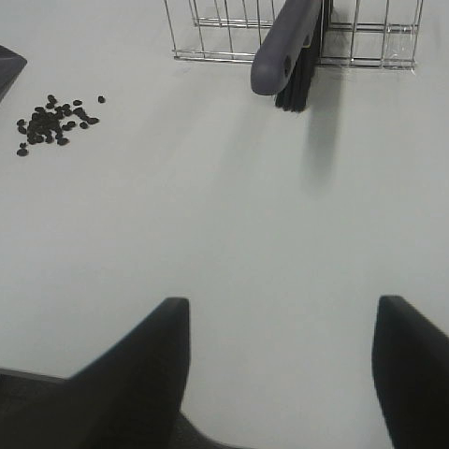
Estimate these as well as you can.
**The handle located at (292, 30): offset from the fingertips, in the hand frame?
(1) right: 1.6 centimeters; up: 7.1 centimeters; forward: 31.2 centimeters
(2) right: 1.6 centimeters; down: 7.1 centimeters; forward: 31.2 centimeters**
1

